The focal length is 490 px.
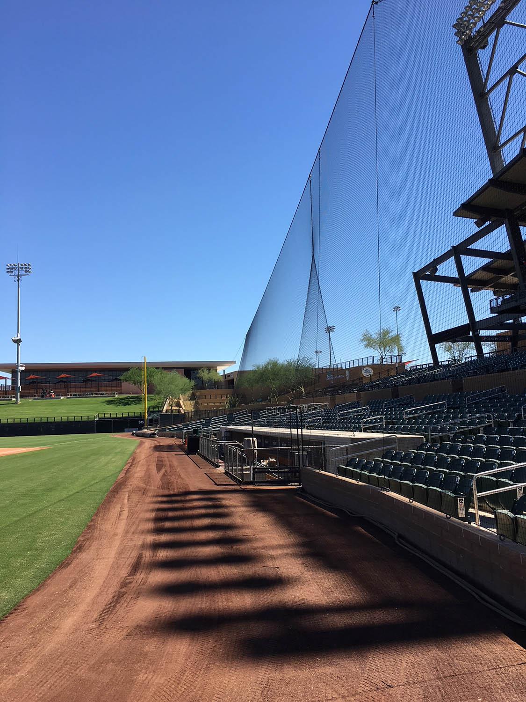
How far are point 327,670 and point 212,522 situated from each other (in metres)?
6.50

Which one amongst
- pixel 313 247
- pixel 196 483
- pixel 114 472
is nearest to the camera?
pixel 196 483

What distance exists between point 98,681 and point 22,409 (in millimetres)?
81651

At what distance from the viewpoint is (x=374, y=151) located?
2939cm

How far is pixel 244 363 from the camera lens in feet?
255

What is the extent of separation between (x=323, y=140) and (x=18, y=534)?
30977 millimetres

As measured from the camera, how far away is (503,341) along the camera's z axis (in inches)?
1534

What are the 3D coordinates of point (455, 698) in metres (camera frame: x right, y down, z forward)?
(1.44, 2.60, 3.69)

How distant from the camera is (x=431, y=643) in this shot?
14.9 ft

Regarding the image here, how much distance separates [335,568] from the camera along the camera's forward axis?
268 inches

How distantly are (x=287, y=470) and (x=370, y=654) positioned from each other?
11.4 meters

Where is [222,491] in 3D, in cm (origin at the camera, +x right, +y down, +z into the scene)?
(-122, 424, 1488)

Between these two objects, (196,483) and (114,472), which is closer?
(196,483)

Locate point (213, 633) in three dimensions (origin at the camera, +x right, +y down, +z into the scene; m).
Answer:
(-0.50, 2.86, 4.98)

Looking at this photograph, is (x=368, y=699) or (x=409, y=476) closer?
(x=368, y=699)

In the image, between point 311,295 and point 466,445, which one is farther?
point 311,295

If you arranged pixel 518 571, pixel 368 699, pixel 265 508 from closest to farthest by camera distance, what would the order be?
1. pixel 368 699
2. pixel 518 571
3. pixel 265 508

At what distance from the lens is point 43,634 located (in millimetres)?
5195

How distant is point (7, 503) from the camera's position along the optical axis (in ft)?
40.9

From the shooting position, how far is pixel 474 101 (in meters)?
26.5

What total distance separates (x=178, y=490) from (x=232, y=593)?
9.62 meters

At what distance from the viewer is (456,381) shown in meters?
23.9

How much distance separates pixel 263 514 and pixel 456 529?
5.38 meters
